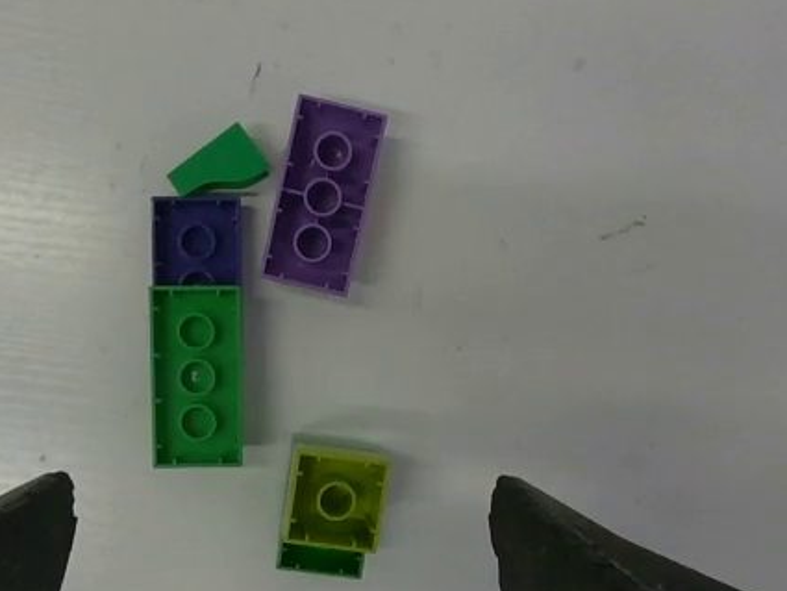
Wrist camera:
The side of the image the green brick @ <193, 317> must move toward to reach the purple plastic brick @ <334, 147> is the right.
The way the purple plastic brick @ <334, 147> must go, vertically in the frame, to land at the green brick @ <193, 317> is down.
